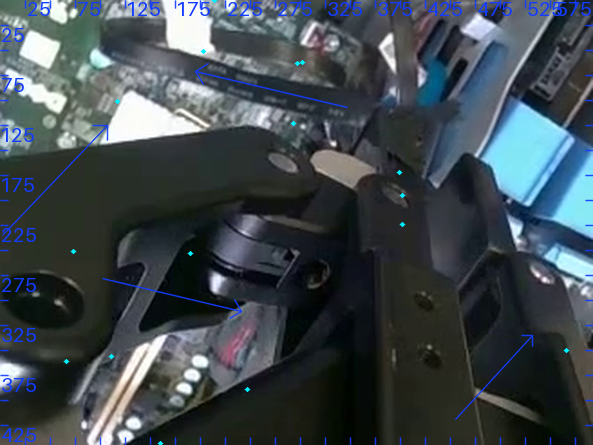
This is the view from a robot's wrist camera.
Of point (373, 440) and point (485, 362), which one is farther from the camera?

point (485, 362)

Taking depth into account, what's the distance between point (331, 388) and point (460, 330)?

0.018 m

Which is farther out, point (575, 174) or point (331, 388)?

point (575, 174)

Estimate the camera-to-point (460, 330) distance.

0.089 m

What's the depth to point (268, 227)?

0.105 m

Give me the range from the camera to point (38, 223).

0.080 m

